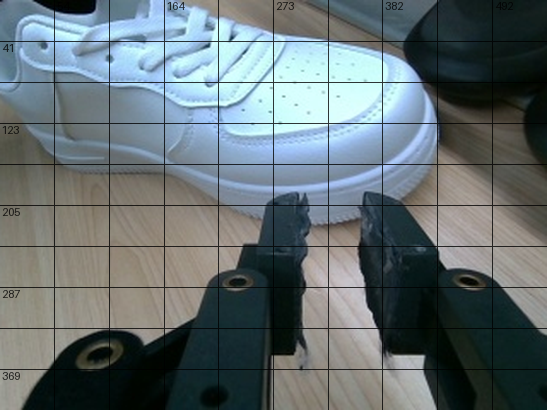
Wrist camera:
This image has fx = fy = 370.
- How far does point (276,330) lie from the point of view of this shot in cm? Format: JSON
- {"answer_cm": 8.0}
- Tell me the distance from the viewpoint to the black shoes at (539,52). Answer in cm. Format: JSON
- {"answer_cm": 16.7}
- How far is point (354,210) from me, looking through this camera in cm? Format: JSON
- {"answer_cm": 17.6}
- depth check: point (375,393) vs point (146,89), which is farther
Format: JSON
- {"answer": "point (146,89)"}
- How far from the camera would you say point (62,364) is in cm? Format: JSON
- {"answer_cm": 5.9}
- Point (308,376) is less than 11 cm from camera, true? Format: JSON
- {"answer": false}
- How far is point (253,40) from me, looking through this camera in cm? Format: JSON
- {"answer_cm": 18.9}
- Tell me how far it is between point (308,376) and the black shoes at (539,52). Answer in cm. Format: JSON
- {"answer_cm": 18.3}
